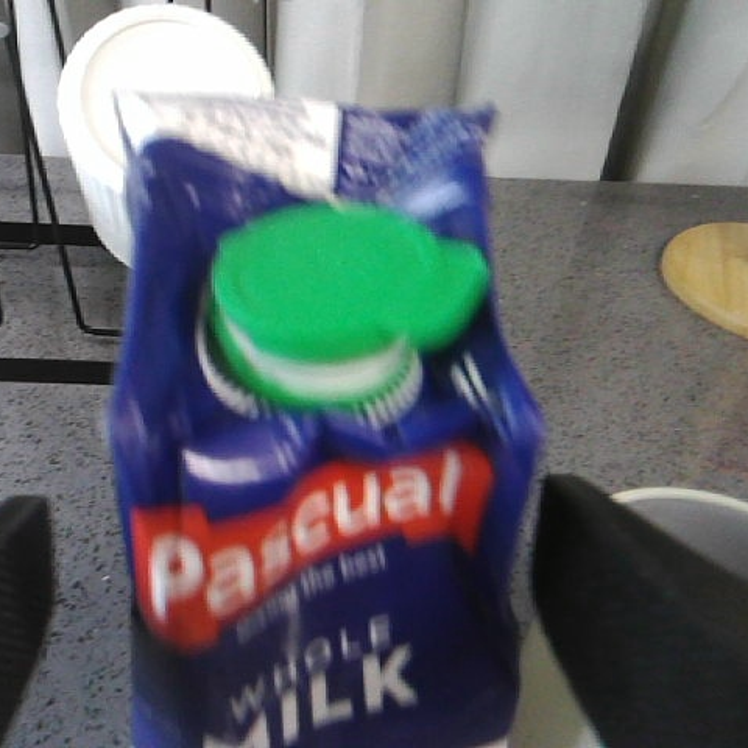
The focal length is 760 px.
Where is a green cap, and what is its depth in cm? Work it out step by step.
Location: (332, 295)
Opposite edges: (214, 304), (477, 304)
Span in pixels = 477 - 214 = 263 px
Physical span ≈ 3.2 cm
Depth = focal length * physical span / span in pixels = 760 * 3.2 / 263 = 9.2 cm
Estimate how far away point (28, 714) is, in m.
0.248
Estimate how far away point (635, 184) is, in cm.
56.6
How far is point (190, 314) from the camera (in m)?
0.095
